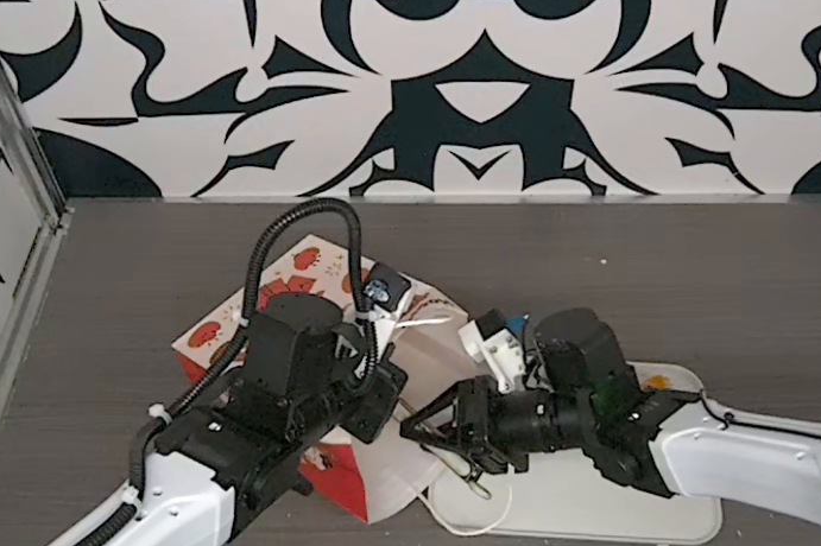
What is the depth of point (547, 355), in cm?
74.7
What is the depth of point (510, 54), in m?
1.11
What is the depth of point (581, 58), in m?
1.11
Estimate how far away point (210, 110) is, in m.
1.15
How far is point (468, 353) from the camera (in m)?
0.86
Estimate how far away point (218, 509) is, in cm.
56.3
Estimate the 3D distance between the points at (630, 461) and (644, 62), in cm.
59.2
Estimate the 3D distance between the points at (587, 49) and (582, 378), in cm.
51.6
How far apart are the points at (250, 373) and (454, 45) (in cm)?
60.3
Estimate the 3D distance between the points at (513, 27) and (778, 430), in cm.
64.0
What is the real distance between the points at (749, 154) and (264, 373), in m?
0.84
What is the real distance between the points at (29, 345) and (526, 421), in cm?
67.5
